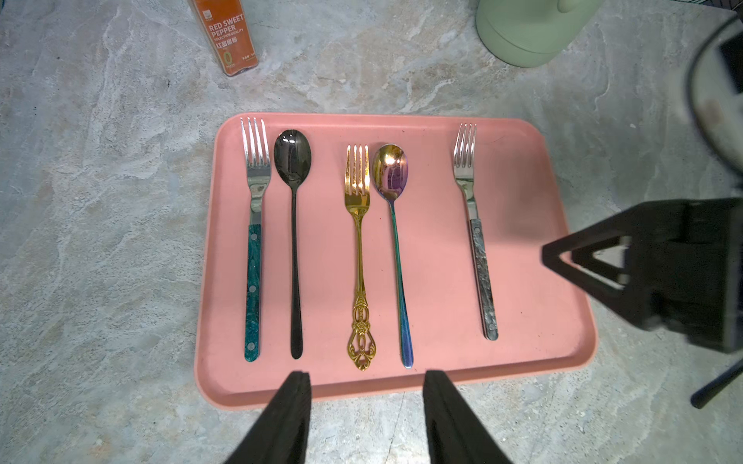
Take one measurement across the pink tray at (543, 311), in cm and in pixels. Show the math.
Real span ≈ 38.9 cm
Opposite edges: (204, 265), (565, 225)
Span in the image = sqrt((565 - 204)^2 + (265 - 225)^2) = 363 px
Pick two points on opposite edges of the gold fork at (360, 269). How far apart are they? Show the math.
Real span ≈ 21.9 cm
Opposite edges: (358, 145), (362, 370)
Span in the image = sqrt((362 - 358)^2 + (370 - 145)^2) = 225 px
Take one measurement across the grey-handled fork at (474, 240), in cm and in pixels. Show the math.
Real span ≈ 23.1 cm
Opposite edges: (462, 123), (484, 335)
Span in the image = sqrt((484 - 462)^2 + (335 - 123)^2) = 213 px
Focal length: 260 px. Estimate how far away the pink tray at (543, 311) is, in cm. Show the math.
Depth = focal length * real span / span in the image = 260 * 38.9 / 363 = 27.9 cm
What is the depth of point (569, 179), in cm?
32.6
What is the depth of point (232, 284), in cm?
24.3
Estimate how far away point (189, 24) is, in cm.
31.8
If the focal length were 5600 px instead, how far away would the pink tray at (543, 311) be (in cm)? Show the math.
Depth = focal length * real span / span in the image = 5600 * 38.9 / 363 = 600.1 cm
